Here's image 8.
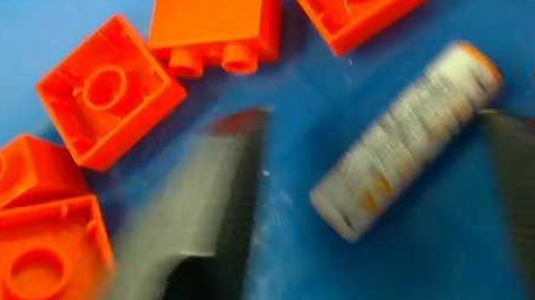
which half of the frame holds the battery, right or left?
Right.
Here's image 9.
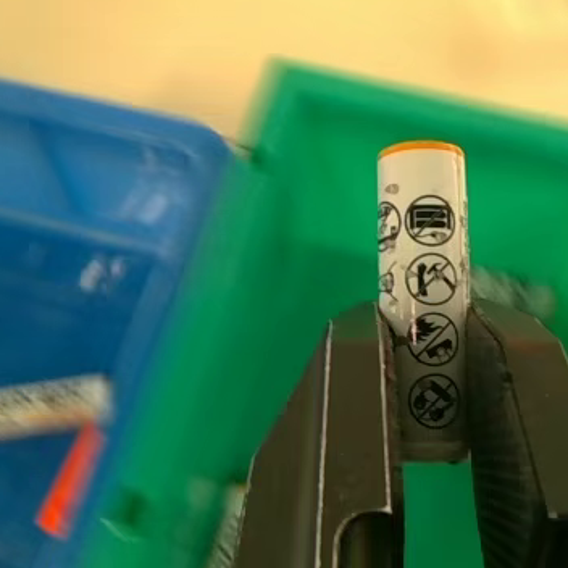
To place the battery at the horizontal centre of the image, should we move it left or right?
Left.
